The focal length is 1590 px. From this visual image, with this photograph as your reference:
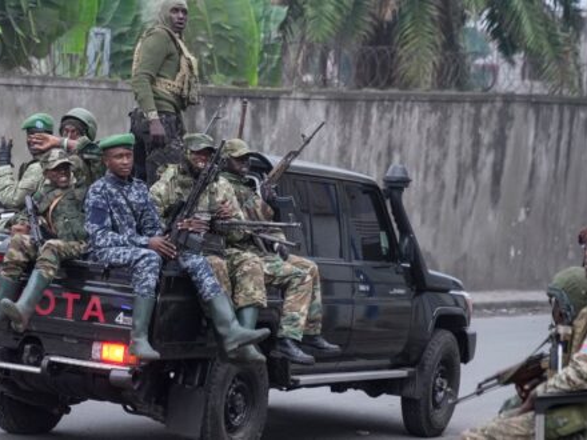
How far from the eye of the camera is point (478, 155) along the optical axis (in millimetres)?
20903

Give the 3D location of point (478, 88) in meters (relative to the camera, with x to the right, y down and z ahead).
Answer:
(2.58, -1.83, 22.27)

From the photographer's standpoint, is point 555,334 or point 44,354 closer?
point 555,334

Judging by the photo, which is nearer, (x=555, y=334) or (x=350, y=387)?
(x=555, y=334)

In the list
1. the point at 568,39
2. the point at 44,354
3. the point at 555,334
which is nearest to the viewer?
the point at 555,334

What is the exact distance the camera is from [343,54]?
19703 millimetres

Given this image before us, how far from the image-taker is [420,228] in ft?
66.3

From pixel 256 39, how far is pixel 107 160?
1067 cm

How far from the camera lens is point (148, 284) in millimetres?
8386

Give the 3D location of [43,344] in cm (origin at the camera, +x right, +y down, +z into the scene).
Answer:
(-138, 69, 873)

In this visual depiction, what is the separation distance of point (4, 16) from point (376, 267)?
852cm

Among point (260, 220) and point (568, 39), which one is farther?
point (568, 39)

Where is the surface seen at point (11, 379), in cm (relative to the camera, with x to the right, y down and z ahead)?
(-164, 92, 917)

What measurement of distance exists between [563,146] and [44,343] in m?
14.4

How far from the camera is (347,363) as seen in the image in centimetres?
1028

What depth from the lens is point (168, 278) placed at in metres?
8.62

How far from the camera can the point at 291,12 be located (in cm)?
2342

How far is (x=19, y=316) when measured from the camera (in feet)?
27.8

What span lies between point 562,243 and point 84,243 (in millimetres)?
14333

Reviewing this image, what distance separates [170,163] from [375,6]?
13.3 meters

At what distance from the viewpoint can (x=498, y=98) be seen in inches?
828

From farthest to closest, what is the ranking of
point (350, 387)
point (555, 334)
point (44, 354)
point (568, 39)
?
point (568, 39) → point (350, 387) → point (44, 354) → point (555, 334)

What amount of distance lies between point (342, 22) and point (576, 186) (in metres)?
4.01
